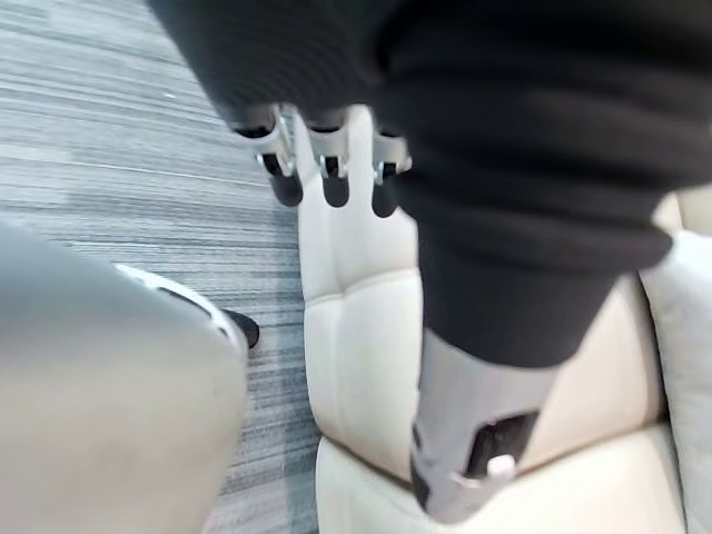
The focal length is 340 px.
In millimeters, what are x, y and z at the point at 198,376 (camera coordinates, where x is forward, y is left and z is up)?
(123, 61, -36)

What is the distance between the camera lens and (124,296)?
0.343 feet

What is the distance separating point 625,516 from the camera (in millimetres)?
348

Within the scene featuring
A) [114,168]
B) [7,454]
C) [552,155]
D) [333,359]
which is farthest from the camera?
[114,168]

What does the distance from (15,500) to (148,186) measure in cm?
56.6

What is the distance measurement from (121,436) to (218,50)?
99 mm

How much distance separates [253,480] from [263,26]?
61.3 centimetres

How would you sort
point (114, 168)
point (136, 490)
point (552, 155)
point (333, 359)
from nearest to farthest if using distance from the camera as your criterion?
point (552, 155) → point (136, 490) → point (333, 359) → point (114, 168)

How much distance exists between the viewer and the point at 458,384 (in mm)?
68

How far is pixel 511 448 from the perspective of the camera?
7.0 centimetres

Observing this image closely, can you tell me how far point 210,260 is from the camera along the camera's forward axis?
1.826 ft

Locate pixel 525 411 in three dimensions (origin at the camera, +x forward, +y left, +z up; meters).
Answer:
(0.070, -0.033, -0.027)

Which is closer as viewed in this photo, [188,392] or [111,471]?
[111,471]

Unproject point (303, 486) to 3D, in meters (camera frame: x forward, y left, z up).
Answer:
(0.562, 0.102, -0.347)

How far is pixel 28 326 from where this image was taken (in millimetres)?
78

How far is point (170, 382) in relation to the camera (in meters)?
0.11

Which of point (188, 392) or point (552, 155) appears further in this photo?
point (188, 392)

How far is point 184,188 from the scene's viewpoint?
1.824ft

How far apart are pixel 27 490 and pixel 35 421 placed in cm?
1.5

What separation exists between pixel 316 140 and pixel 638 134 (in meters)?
0.12

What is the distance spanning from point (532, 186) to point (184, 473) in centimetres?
13.2

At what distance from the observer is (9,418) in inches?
2.85

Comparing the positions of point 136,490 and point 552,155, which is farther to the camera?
point 136,490
